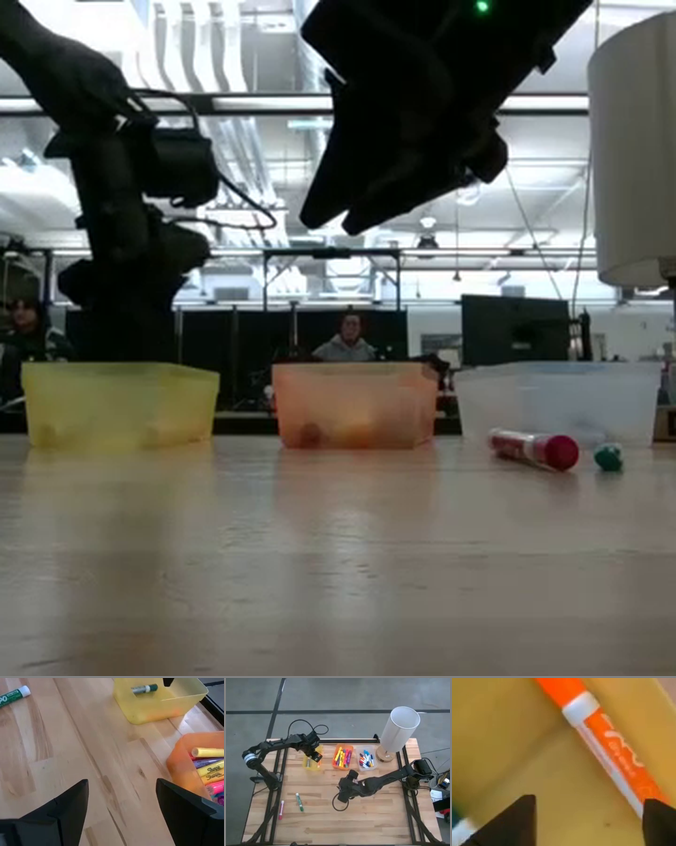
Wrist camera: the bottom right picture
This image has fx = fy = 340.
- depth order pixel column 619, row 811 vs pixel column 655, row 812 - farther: Pixel column 619, row 811.
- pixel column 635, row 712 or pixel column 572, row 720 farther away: Pixel column 635, row 712.
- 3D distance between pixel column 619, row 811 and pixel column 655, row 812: 92 mm.
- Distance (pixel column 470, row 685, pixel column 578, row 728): 60 mm.
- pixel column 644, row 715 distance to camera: 182 mm.
